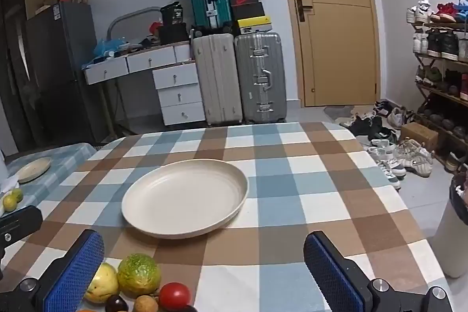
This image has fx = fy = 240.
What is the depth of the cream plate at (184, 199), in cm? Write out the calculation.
True span ≈ 19.2 cm
Edges: (122, 211), (247, 186)
Apparent span = √((247 − 122)² + (211 − 186)²) = 127 px
Distance = focal length × true span / apparent span = 240 × 19.2 / 127 = 36.3 cm
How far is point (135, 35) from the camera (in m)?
2.030
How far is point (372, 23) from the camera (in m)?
1.648
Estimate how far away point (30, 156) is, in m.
1.103
